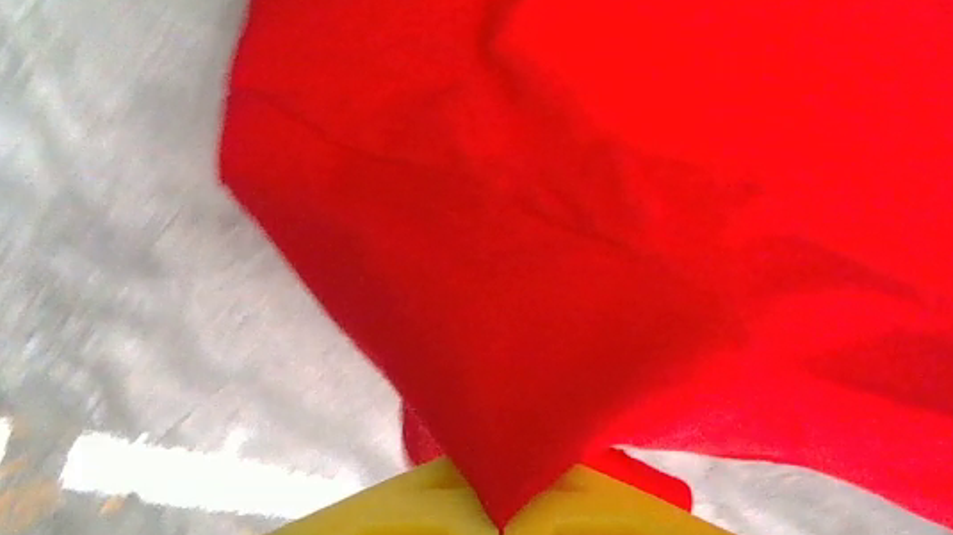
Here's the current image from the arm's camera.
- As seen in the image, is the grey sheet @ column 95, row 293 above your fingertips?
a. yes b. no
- a. yes
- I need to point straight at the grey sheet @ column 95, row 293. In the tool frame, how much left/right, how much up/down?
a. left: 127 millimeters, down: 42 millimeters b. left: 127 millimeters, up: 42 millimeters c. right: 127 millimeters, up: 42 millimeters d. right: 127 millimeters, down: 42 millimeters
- a. left: 127 millimeters, down: 42 millimeters
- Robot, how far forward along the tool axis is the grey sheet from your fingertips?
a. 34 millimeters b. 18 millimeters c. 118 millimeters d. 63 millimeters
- c. 118 millimeters
